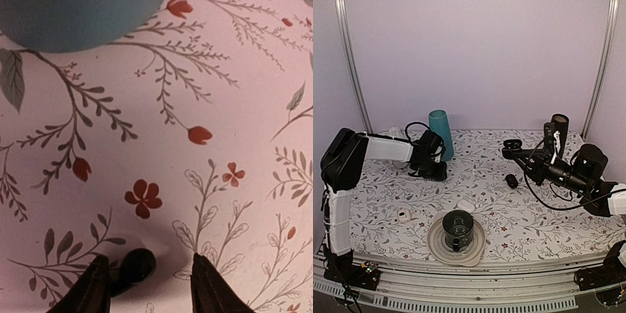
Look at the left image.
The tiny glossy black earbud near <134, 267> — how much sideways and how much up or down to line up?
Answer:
left by 0.8 centimeters, then down by 0.3 centimeters
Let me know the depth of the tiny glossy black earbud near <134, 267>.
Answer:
9.6 centimeters
